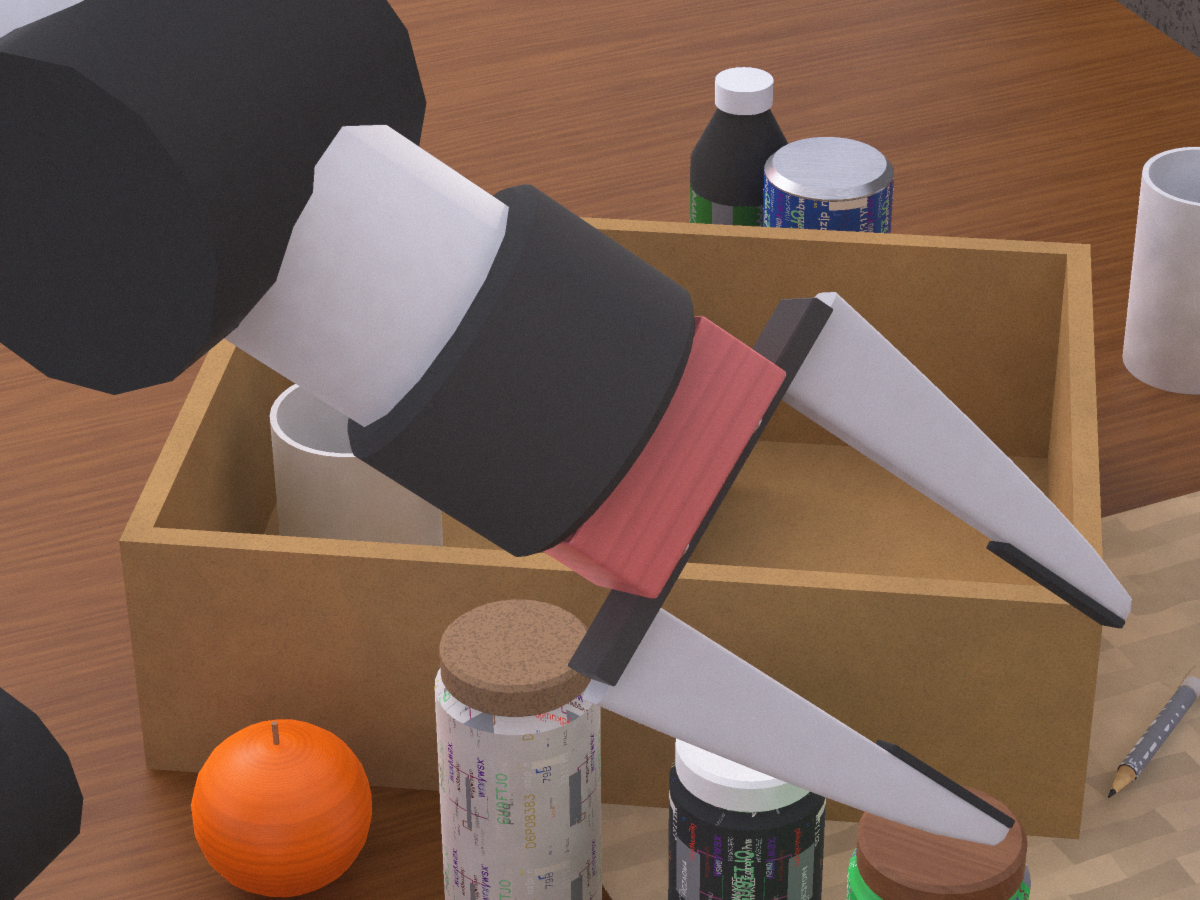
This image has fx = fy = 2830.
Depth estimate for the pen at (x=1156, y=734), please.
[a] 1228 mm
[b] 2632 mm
[a]
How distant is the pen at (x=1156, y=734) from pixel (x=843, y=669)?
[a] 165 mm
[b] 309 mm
[a]
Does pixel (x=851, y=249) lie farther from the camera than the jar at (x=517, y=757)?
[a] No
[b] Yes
[b]
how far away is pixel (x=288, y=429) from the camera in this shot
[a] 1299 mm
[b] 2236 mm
[a]
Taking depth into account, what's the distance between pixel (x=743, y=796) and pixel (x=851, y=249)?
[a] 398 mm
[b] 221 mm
[a]
